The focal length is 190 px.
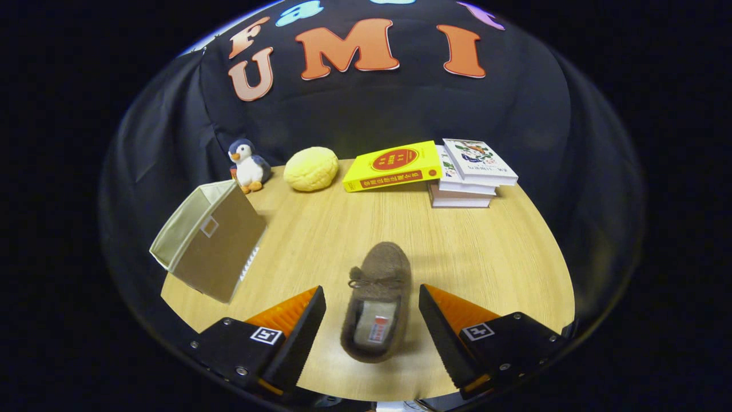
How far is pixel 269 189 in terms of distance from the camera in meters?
0.59

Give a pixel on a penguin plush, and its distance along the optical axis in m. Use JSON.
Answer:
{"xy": [247, 165], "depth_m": 0.543}

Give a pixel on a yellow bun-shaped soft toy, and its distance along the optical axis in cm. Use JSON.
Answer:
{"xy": [311, 168], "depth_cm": 48.3}

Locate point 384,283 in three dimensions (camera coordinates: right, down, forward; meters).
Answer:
(0.018, 0.110, 0.241)

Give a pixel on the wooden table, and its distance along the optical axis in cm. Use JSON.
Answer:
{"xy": [485, 257], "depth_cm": 30.9}

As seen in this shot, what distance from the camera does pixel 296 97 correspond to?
0.56m

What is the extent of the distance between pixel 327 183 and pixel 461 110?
1.762ft

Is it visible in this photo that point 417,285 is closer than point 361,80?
Yes

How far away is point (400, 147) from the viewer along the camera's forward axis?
55.9 centimetres

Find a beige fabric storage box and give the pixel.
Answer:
(208, 237)

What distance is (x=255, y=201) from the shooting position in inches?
21.33

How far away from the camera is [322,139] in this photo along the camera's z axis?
704mm

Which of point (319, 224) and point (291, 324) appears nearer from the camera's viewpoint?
point (291, 324)

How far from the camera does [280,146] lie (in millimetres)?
772

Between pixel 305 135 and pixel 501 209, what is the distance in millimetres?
777

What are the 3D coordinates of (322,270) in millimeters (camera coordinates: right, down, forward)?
(-94, 127, 337)

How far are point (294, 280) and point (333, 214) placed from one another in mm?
204

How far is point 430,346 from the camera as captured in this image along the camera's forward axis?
20.0cm

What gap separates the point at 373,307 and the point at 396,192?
35.0 centimetres

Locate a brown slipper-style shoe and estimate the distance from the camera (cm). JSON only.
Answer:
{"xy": [378, 301], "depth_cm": 22.4}

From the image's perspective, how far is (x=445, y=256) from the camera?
0.33 m

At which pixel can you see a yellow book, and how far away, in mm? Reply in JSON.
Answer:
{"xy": [393, 165], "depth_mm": 474}

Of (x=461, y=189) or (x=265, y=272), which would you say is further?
(x=461, y=189)
